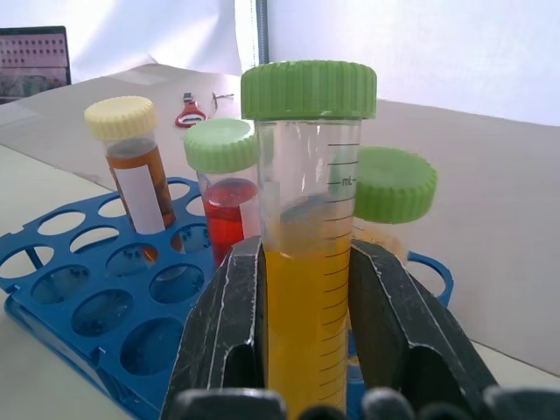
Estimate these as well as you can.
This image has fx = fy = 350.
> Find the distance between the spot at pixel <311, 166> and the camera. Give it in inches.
about 3.1 in
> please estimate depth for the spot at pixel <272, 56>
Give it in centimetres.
about 88.9 cm
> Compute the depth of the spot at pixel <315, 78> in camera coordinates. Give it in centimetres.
about 7.0 cm
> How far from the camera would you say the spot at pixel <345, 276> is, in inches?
about 3.6 in
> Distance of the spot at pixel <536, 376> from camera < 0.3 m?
yes
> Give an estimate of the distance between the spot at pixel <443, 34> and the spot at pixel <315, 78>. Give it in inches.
about 29.3 in
